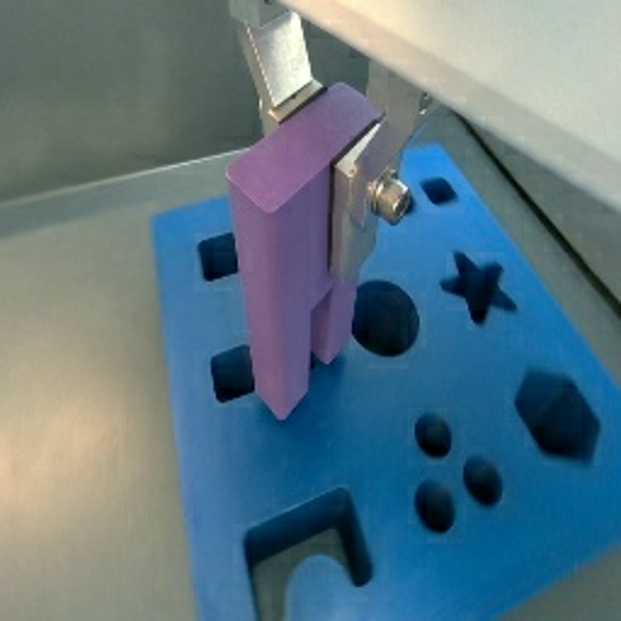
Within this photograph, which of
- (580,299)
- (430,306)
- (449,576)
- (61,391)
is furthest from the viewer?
(580,299)

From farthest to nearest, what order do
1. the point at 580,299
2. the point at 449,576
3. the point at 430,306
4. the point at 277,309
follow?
the point at 580,299, the point at 430,306, the point at 449,576, the point at 277,309

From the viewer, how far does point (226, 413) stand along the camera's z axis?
0.190 meters

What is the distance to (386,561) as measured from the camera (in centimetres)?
16.0

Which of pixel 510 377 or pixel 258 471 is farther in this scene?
pixel 510 377

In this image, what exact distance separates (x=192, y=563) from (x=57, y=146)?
1.005 ft

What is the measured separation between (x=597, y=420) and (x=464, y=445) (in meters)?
0.074

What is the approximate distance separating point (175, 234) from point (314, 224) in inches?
6.05

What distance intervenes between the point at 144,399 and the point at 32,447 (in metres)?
0.067

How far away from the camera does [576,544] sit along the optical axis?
16.5cm

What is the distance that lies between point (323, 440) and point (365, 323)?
0.283ft

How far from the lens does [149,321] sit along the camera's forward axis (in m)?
0.277

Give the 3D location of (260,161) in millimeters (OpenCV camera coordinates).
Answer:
(-13, -35, 117)

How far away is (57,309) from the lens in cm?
28.0

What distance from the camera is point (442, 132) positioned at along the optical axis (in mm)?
408

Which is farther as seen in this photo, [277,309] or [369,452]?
[369,452]

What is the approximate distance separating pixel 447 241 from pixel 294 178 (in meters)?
0.173

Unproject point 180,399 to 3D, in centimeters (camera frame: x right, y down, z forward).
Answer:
(-6.3, 3.4, 19.3)

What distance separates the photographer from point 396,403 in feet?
0.641

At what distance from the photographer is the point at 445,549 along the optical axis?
163mm

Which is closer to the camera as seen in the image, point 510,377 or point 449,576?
point 449,576

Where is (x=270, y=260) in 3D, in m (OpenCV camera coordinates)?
(-0.010, -0.012, 0.120)

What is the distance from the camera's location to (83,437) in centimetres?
23.3
